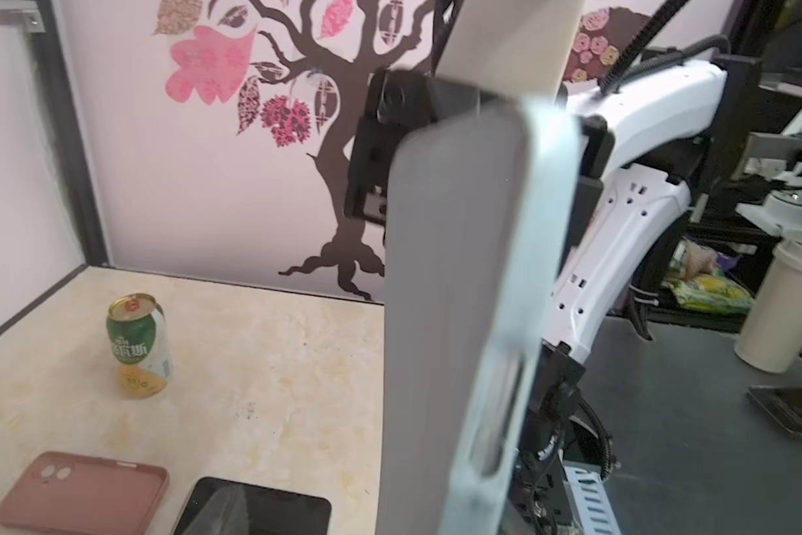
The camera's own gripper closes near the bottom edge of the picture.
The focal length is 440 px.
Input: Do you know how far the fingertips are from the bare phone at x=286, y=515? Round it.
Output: 40 centimeters.
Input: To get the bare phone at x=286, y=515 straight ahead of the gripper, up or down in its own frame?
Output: Down.
